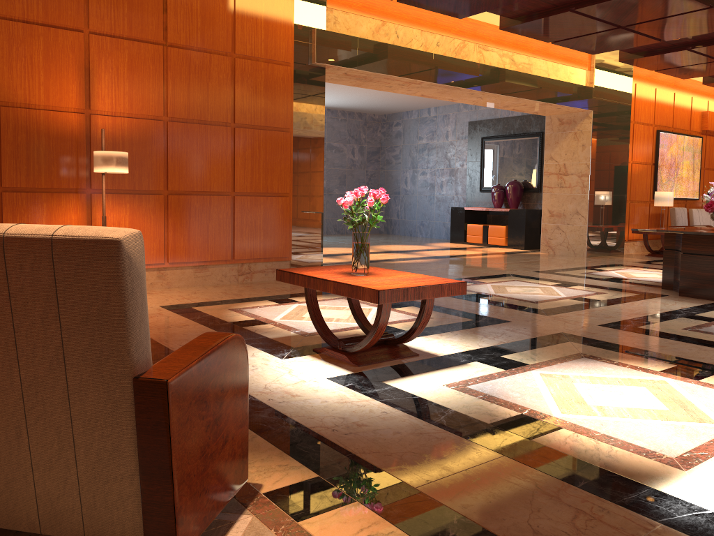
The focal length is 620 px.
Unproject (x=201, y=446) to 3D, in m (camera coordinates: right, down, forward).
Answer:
(-0.46, 0.60, 1.82)

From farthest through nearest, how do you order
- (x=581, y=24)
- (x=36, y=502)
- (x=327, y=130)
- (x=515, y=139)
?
(x=327, y=130), (x=515, y=139), (x=581, y=24), (x=36, y=502)

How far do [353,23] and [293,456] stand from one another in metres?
6.83

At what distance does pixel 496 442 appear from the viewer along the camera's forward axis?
2.69 meters

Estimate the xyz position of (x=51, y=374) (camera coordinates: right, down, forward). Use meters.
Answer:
(-0.83, 0.36, 1.68)

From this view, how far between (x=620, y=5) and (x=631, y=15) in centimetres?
49

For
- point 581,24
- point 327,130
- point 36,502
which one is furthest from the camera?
point 327,130

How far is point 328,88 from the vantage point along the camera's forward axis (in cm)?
1388

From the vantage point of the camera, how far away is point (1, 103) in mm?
5809

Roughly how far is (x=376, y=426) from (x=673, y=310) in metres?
4.44

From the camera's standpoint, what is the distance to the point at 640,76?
12.5 meters

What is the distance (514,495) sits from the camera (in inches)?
87.3

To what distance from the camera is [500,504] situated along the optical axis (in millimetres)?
2148

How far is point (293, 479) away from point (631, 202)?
473 inches

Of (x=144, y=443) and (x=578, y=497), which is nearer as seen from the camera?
(x=144, y=443)

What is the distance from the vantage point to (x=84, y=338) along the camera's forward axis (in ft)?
5.37

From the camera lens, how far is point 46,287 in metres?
1.63

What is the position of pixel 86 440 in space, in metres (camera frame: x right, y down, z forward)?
(-0.74, 0.54, 1.70)

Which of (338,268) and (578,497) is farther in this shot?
(338,268)

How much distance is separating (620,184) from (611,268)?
3068 mm

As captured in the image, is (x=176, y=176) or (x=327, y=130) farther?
(x=327, y=130)

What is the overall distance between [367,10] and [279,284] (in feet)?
12.7

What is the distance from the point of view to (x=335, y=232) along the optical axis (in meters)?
17.4
